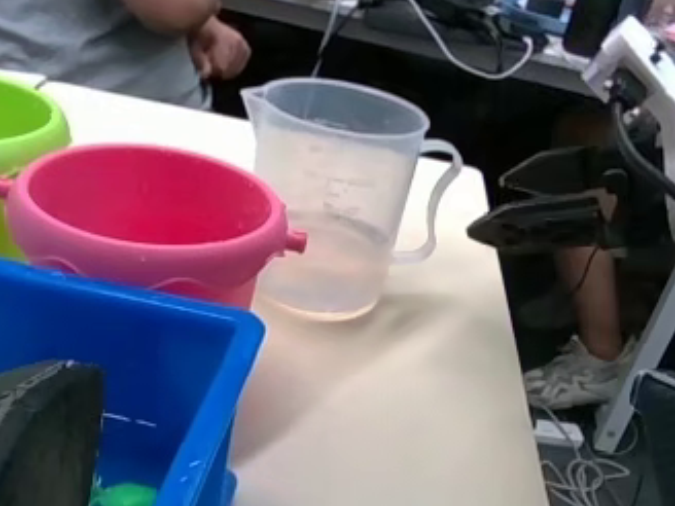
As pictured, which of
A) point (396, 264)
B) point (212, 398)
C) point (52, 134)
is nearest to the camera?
point (212, 398)

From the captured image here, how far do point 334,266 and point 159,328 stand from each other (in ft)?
0.542

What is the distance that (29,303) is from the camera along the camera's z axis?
0.941 feet

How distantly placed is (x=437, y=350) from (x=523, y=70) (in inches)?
31.42

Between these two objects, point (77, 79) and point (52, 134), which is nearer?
point (52, 134)

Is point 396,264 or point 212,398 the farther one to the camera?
point 396,264

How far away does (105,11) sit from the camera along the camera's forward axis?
0.933 meters

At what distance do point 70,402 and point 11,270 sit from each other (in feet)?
0.721

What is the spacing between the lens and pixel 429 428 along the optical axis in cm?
38.1

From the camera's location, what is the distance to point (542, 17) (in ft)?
4.100

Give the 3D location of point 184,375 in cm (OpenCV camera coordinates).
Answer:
(-5.5, 4.4, 28.8)

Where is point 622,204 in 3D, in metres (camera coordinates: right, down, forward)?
(0.146, -0.024, 0.418)

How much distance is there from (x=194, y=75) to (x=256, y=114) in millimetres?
606

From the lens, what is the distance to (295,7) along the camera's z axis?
117.0cm

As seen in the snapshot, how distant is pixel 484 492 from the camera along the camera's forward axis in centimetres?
34.7

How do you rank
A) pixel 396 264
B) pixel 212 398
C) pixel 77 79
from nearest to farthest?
pixel 212 398 < pixel 396 264 < pixel 77 79

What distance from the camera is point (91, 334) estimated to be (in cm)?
28.8

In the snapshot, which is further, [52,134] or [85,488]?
[52,134]

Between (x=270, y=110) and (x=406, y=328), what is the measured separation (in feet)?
0.456

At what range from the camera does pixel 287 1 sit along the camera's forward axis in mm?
1167

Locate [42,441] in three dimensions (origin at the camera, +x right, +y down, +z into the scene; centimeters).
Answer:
(-2.8, 1.8, 7.5)

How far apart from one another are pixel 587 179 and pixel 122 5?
0.666 m

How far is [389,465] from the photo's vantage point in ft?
1.150
